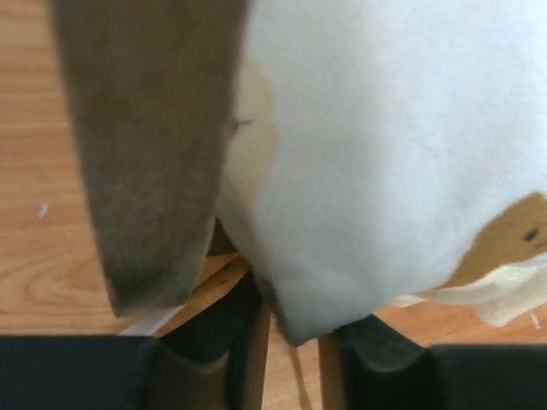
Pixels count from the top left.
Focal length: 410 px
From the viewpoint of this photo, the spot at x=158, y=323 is 19.6 cm away.
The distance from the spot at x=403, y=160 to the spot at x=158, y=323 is 15.9 cm.
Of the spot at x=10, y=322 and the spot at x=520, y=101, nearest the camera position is the spot at x=520, y=101.
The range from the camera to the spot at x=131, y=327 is 19.5 cm.
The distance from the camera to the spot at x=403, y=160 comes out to 7.4 cm.
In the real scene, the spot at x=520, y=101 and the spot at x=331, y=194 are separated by 3.8 cm, point to point.
